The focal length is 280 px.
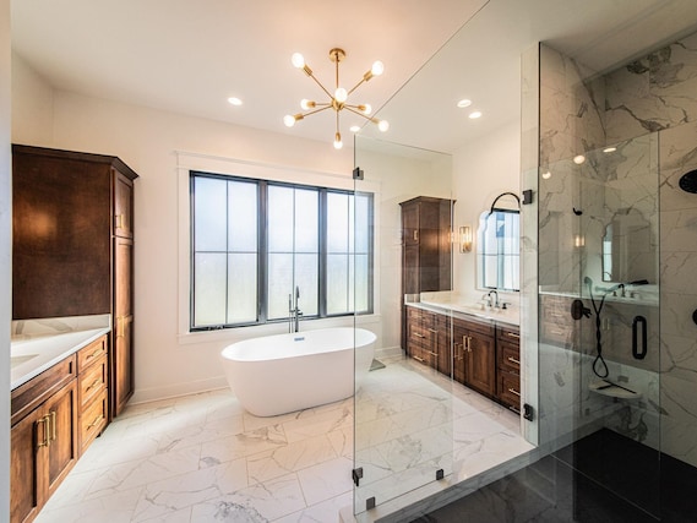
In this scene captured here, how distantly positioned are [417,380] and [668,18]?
8.91 ft

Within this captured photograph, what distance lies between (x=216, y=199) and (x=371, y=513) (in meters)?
3.20

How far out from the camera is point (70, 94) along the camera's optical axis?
2709 mm

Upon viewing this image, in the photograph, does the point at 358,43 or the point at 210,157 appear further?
the point at 210,157

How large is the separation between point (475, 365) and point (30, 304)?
143 inches

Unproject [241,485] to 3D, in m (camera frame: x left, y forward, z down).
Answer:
(0.67, 1.80, 1.42)

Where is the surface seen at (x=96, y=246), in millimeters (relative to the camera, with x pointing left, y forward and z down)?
(1987, 2313, -117)

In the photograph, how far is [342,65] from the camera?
87.5 inches

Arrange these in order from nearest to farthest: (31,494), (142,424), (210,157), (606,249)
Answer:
1. (31,494)
2. (606,249)
3. (142,424)
4. (210,157)

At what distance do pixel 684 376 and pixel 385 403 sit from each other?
6.18ft

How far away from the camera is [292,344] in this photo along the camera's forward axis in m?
3.27

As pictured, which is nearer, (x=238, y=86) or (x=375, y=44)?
(x=375, y=44)

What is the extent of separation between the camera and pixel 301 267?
12.0 feet

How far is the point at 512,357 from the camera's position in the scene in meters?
2.25

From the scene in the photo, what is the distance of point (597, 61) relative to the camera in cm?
180

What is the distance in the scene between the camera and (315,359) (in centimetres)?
259

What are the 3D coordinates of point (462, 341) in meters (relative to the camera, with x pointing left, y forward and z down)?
(-1.07, 2.55, 0.75)

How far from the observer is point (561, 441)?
194cm

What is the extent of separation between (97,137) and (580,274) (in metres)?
4.35

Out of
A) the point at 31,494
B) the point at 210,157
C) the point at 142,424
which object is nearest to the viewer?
the point at 31,494

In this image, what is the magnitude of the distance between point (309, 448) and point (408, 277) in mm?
1541

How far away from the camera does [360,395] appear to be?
211 cm

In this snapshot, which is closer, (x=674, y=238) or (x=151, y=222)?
(x=674, y=238)
